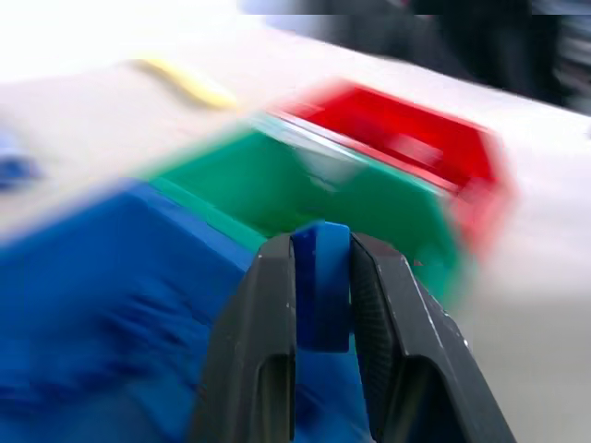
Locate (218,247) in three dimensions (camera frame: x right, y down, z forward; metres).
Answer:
(-0.035, 0.011, 0.165)

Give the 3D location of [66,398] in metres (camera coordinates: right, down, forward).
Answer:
(-0.111, 0.085, 0.174)

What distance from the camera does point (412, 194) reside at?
8.76 inches

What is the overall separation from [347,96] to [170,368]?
0.271 metres

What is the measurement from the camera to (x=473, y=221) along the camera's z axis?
0.249m

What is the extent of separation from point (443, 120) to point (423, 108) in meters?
0.023

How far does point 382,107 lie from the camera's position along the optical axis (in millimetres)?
343

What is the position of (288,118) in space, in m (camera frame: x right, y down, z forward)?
(-0.005, -0.075, 0.262)

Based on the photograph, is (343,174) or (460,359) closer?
(460,359)

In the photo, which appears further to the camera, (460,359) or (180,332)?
(180,332)

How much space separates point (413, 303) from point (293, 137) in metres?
0.199

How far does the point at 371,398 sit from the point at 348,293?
0.025 meters

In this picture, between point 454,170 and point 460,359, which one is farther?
point 454,170

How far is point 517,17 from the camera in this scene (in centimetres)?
79.7

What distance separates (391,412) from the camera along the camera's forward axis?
0.062 meters

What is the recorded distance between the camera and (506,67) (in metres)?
0.819

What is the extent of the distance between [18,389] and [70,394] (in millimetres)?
22

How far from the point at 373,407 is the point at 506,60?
970 mm

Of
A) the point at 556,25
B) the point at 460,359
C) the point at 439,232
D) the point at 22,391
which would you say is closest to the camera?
the point at 460,359

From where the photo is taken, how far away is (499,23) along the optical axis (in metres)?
0.808

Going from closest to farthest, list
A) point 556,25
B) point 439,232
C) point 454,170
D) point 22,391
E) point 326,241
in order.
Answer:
point 326,241 → point 22,391 → point 439,232 → point 454,170 → point 556,25

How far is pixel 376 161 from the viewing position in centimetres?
23.2

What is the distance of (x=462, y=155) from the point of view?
32.4 cm
